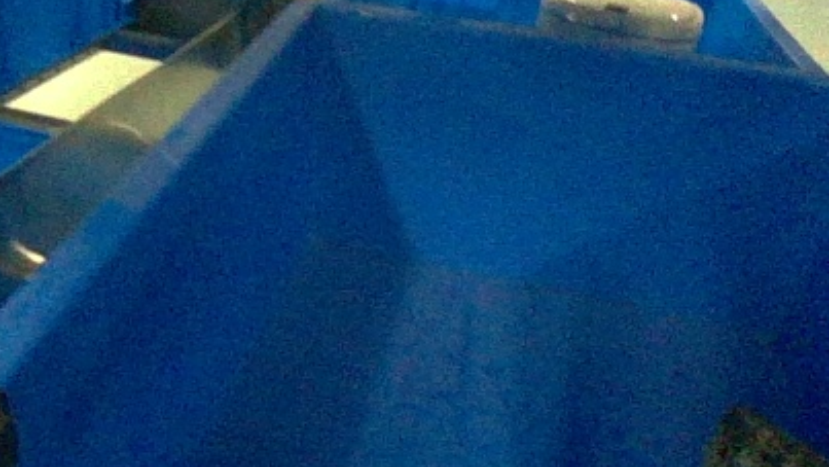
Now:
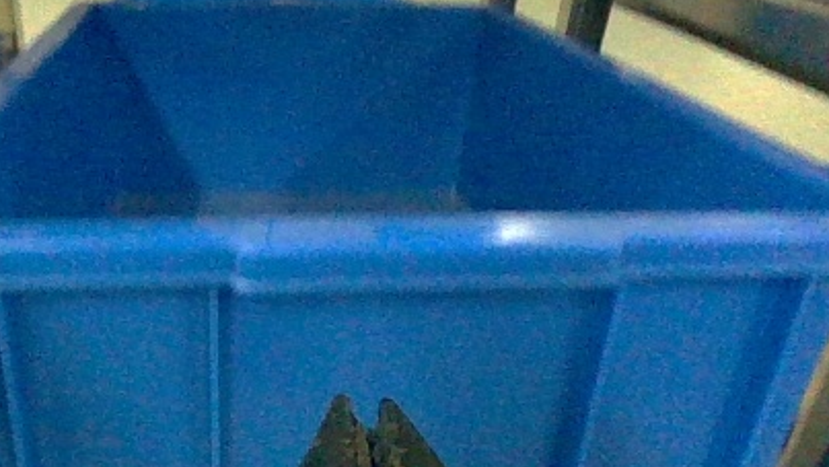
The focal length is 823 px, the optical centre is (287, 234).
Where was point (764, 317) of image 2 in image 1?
out of view
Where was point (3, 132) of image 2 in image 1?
[46, 361]
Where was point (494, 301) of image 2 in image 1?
out of view
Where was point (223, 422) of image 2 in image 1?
out of view
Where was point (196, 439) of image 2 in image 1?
out of view
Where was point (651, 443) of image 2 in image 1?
out of view
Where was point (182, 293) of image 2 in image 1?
out of view
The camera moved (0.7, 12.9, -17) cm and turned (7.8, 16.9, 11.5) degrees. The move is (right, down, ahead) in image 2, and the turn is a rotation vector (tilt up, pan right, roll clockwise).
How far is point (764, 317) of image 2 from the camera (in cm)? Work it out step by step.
In image 1: out of view, so can't triangulate
Depth: about 28.1 cm
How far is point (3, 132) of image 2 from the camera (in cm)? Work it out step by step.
In image 1: (46, 361)
Lens distortion: small
With the camera's turn undone = (46, 361) rotated by (-7.8, -16.9, -11.5) degrees = (-216, 589)
Disparity in y = 589 - 132 = 457 px
Pixels from centre = 589 - 234 = 355 px
Depth = (focal length * move down - pixels from centre * move ahead) / disparity = (823 * 12.9 - 355 * (-17)) / 457 = (10616.7 - (-6035)) / 457 = 16651.7 / 457 = 36.4 cm
